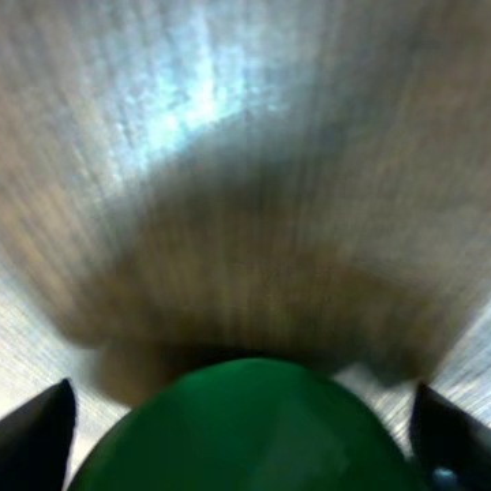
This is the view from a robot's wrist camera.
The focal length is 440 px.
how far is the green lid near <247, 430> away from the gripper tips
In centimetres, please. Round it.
Approximately 3 cm
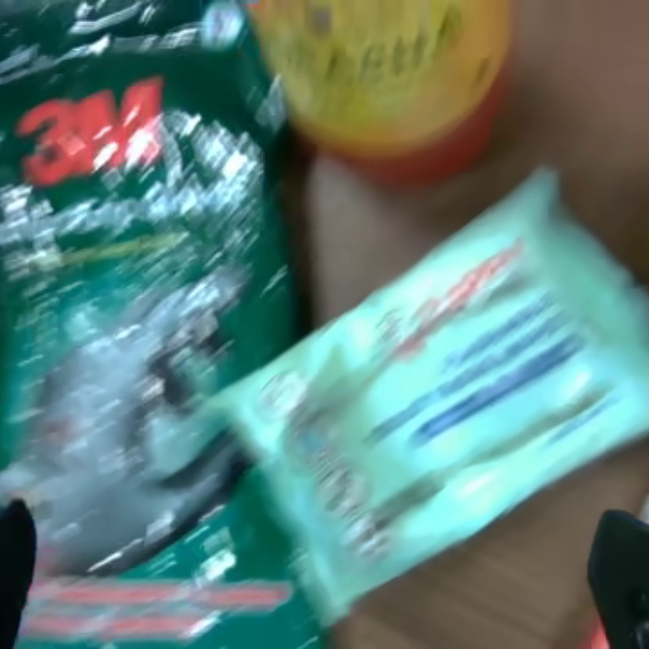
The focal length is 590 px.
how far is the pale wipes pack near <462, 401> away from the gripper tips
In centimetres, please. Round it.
Approximately 8 cm
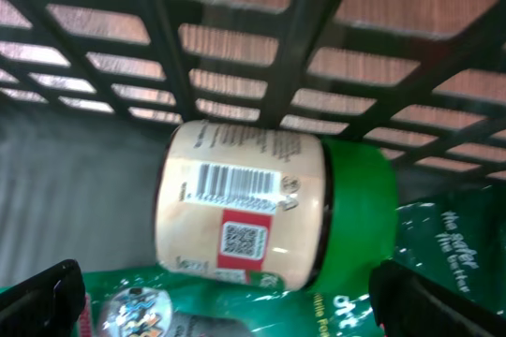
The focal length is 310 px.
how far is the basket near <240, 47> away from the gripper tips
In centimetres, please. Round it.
Approximately 7 cm
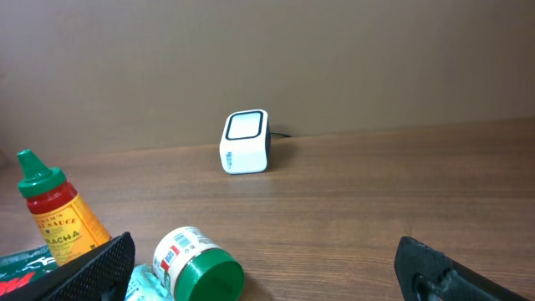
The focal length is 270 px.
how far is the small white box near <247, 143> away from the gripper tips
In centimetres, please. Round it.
Approximately 41 cm
